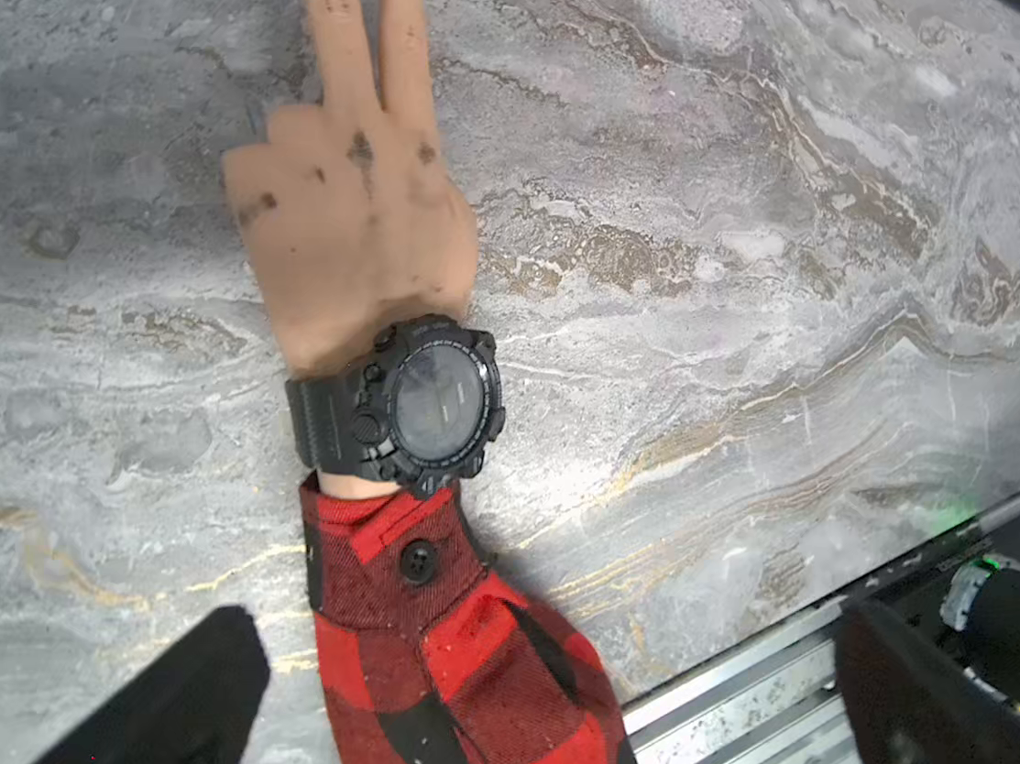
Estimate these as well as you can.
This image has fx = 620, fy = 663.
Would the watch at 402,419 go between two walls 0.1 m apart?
Yep.
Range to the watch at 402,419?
0.192 m.
